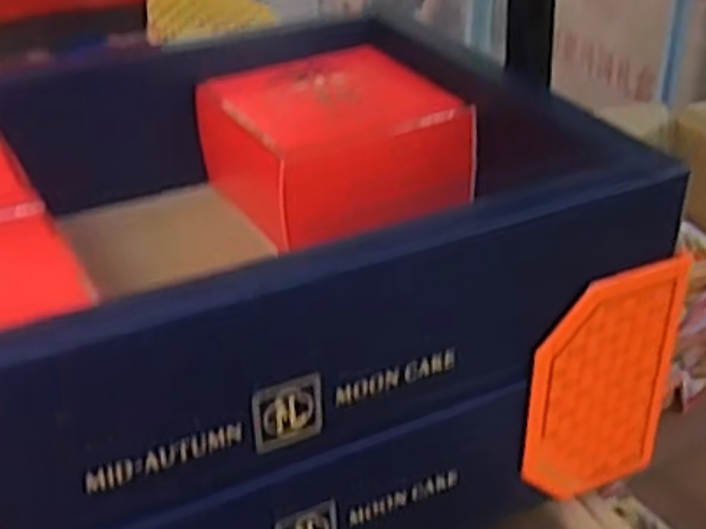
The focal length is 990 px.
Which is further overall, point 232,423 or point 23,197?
point 23,197

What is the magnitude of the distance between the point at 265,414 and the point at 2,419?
88 millimetres

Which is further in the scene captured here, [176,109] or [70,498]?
[176,109]

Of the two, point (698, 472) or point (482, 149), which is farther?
point (698, 472)

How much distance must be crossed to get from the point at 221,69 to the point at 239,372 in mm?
236

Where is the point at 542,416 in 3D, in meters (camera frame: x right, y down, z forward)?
(0.083, 0.067, 0.428)

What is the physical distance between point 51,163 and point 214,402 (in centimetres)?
23.0

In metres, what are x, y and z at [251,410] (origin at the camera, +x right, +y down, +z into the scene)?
(-0.036, 0.052, 0.353)

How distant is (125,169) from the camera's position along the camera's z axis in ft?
1.789

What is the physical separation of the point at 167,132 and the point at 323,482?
0.783 ft

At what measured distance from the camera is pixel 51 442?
0.324 meters

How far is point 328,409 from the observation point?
370 mm

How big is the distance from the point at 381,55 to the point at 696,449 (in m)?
0.384

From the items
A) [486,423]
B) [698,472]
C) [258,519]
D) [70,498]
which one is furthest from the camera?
[698,472]

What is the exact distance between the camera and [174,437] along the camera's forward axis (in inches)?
13.52

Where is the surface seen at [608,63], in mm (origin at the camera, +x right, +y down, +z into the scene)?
(691, -536, 2669)

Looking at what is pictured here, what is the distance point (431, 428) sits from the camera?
1.332ft

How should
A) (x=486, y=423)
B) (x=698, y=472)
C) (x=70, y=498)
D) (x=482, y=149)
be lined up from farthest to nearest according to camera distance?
(x=698, y=472) → (x=482, y=149) → (x=486, y=423) → (x=70, y=498)

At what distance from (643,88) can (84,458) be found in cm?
246.2

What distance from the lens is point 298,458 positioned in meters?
0.371

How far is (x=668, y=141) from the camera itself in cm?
72.4

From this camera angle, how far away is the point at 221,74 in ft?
1.753

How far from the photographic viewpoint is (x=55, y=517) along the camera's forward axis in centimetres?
33.2
